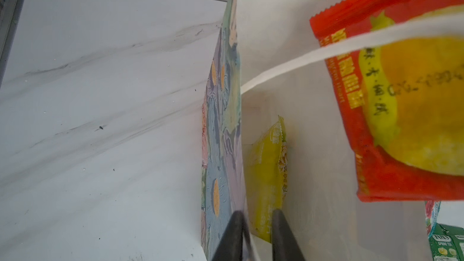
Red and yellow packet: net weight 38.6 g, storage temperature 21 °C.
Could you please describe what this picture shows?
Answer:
Dark gripper fingers reach towards a patterned, bag-like item with a white strap, with a yellow packet and a red and yellow packet nearby, and a white marbled surface on the left.
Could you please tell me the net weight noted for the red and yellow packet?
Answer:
38.6 g
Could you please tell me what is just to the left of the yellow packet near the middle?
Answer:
A colourful patterned panel
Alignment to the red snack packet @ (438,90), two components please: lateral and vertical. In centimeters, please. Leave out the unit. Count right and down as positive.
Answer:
6.5, -6.1
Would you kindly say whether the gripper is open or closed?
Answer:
The gripper is slightly open, with a narrow gap between its fingers.
